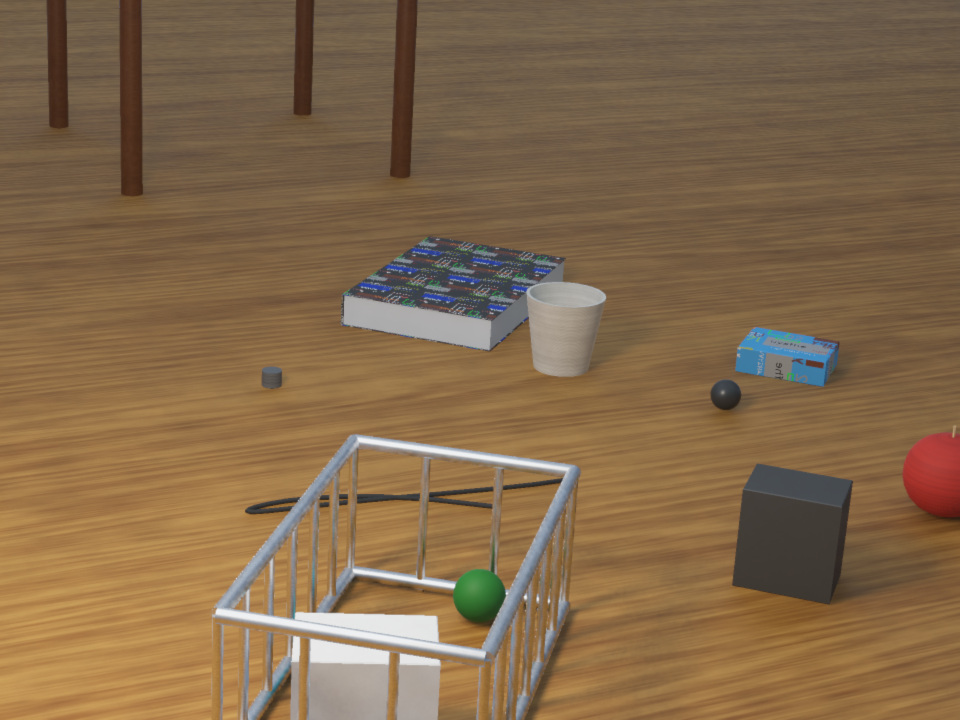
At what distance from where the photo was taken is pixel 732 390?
186.5 cm

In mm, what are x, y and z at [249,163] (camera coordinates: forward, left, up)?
(2672, 321, 273)

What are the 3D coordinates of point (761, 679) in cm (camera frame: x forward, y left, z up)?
(138.2, -20.3, -23.0)

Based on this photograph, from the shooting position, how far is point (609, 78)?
3357 mm

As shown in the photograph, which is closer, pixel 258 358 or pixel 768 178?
pixel 258 358

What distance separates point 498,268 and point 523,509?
1.878 feet

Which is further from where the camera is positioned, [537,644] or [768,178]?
[768,178]

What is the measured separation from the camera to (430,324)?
201.9 cm

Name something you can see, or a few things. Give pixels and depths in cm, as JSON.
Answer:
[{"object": "book", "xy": [450, 293], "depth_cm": 206.5}, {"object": "cup", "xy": [563, 326], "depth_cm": 191.7}]

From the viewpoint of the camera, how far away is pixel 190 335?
199.8 centimetres

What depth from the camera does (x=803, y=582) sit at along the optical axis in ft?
4.920

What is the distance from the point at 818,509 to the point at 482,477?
0.338 meters

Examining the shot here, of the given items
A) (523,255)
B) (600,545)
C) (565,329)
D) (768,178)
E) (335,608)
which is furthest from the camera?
(768,178)

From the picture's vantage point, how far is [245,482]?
5.434 feet

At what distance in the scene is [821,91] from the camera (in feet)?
11.001

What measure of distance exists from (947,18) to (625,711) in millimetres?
3132

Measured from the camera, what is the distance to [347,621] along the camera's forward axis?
1254 millimetres

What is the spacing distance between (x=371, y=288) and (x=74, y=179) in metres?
0.656
